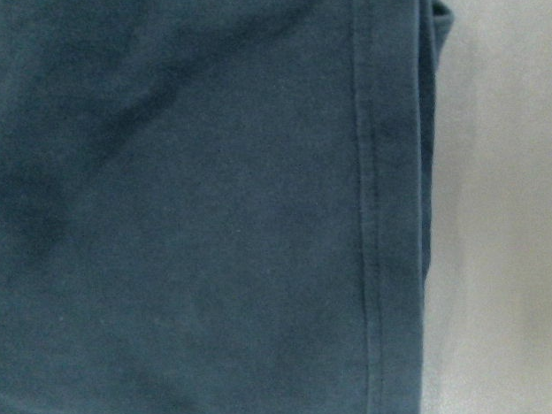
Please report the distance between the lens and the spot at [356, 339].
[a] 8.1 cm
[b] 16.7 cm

[b] 16.7 cm

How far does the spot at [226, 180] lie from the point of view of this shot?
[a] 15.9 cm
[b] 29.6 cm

[a] 15.9 cm

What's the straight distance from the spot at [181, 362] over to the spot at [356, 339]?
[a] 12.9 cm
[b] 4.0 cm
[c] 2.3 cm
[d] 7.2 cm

[d] 7.2 cm

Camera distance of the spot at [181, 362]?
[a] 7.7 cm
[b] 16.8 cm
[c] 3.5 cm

[b] 16.8 cm

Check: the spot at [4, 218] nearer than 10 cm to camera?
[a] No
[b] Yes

[a] No

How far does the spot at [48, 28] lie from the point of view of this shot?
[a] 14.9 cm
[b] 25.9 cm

[a] 14.9 cm

